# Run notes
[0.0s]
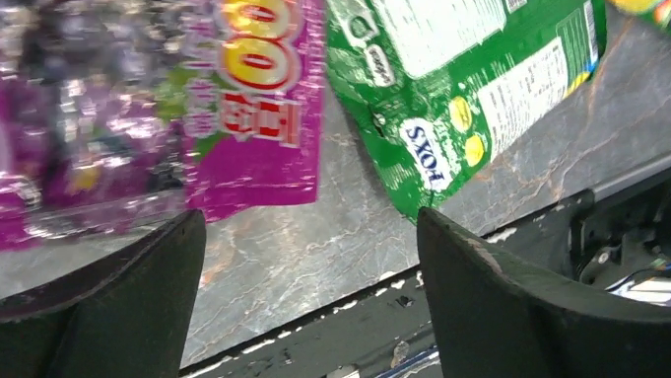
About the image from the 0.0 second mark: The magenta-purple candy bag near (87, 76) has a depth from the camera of 5.0 inches.
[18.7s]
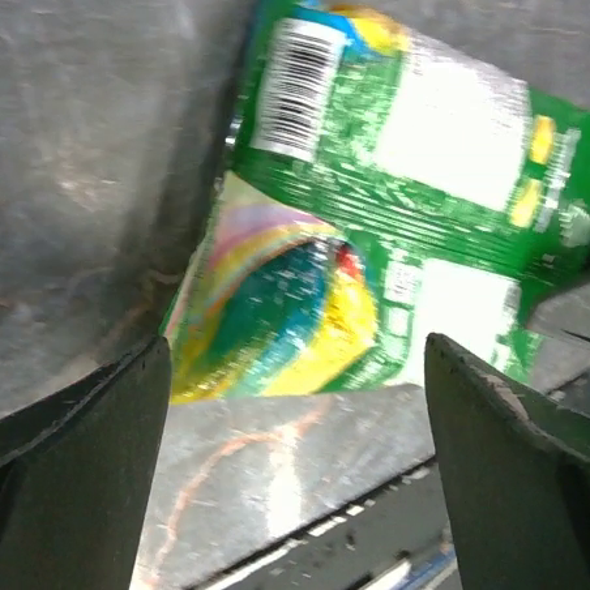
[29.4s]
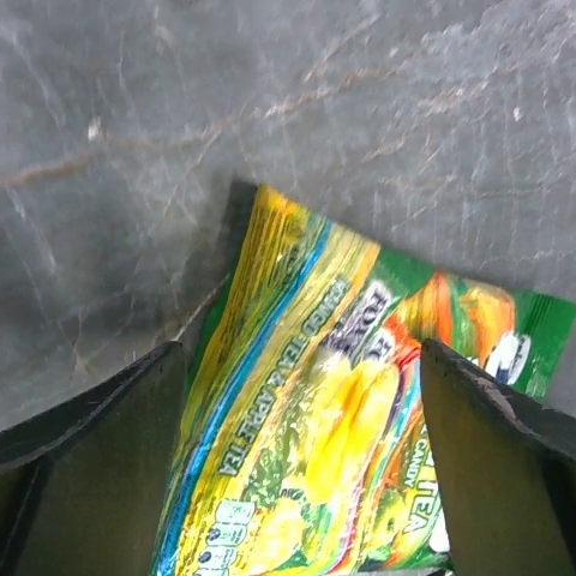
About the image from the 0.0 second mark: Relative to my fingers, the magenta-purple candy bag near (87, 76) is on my left.
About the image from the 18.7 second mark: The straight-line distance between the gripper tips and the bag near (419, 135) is 3.0 inches.
